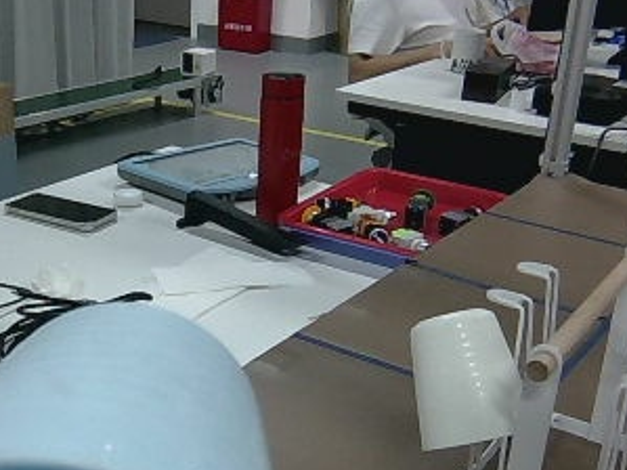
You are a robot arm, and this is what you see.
sensor-to-spot at pixel column 458, row 30 distance - 264.1 centimeters
the spot at pixel column 361, row 395 z-depth - 86.8 centimeters
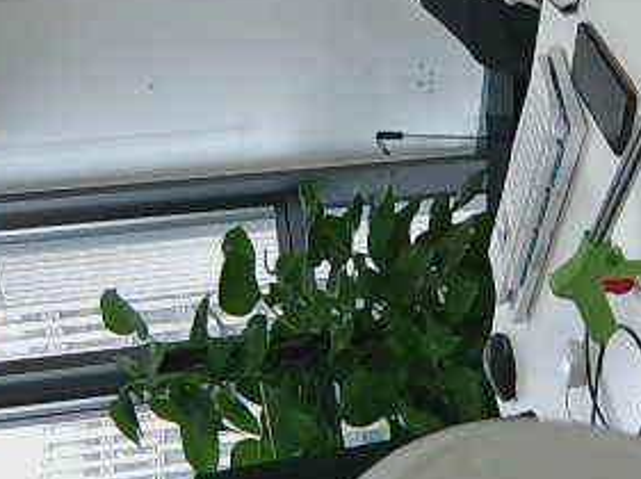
sensor-to-spot at pixel column 544, row 270 distance - 140.0 centimeters
the spot at pixel column 521, row 295 z-depth - 144.8 centimeters
